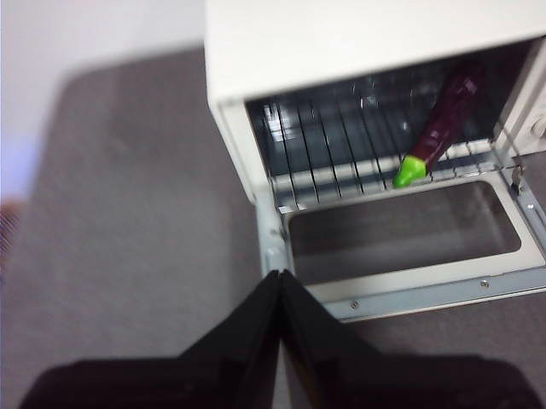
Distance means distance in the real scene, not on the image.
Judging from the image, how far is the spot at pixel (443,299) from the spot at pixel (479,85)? 21.9 centimeters
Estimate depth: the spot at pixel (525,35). 29.4 centimeters
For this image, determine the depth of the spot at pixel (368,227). 46.0 centimeters
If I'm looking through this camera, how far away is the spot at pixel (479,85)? 39.7 centimeters
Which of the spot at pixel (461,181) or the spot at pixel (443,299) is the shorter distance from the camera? The spot at pixel (443,299)
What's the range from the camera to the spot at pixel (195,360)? 5.8 centimeters
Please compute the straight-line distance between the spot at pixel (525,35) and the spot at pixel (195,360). 34.5 centimeters
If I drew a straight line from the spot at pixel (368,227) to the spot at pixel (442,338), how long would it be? 14.1 centimeters
